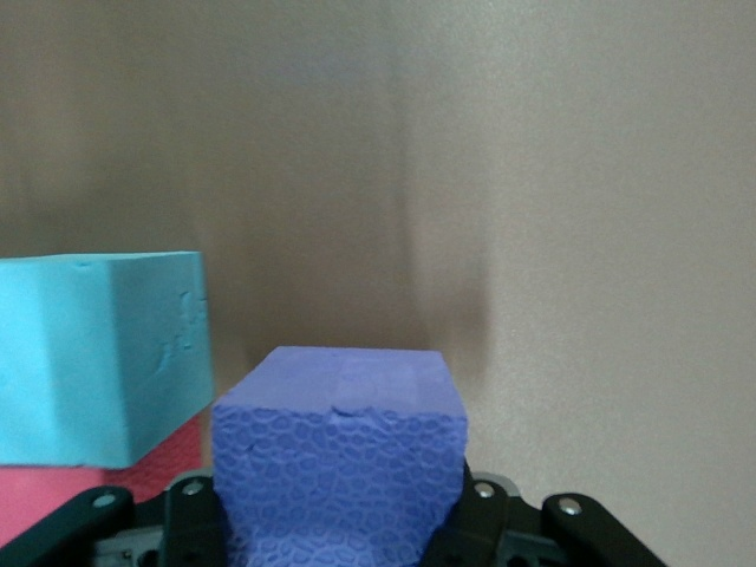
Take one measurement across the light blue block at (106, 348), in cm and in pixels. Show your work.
Actual size ≈ 6.0 cm
Endpoints: (106, 254), (106, 467)
Apparent size = 467 − 254 = 213 px
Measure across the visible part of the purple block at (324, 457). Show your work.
Actual size ≈ 5.7 cm
Endpoints: (214, 457), (463, 457)
Apparent size = 463 − 214 = 249 px
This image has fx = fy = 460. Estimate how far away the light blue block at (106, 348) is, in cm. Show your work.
Distance = focal length × actual size / apparent size = 460 × 6.0 / 213 = 13.0 cm
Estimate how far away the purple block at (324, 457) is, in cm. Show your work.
Distance = focal length × actual size / apparent size = 460 × 5.7 / 249 = 10.5 cm
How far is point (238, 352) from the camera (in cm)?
18.4
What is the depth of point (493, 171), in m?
0.170
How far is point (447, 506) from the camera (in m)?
0.104
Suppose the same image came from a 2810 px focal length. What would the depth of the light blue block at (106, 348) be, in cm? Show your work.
Distance = focal length × actual size / apparent size = 2810 × 6.0 / 213 = 79.2 cm
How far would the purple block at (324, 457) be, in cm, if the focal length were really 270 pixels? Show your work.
Distance = focal length × actual size / apparent size = 270 × 5.7 / 249 = 6.2 cm
